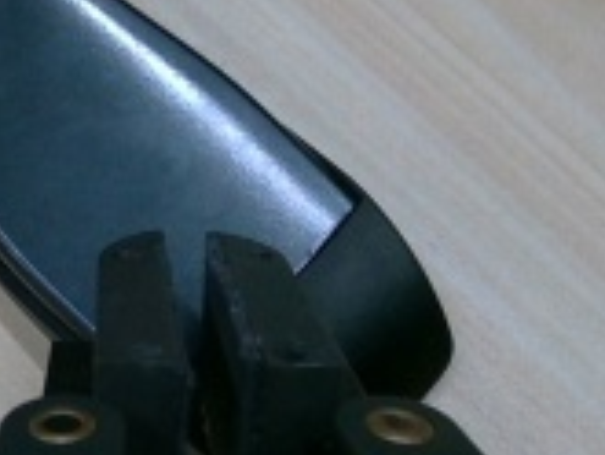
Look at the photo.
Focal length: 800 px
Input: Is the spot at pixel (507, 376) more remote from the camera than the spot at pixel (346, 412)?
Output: yep
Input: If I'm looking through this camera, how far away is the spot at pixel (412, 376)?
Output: The camera is 4.9in from the spot at pixel (412, 376).
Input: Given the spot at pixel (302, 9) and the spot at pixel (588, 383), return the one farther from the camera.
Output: The spot at pixel (302, 9) is further.
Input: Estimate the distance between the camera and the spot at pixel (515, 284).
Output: Somewhere near 5.5in.
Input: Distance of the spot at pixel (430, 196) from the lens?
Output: 5.7in or so.
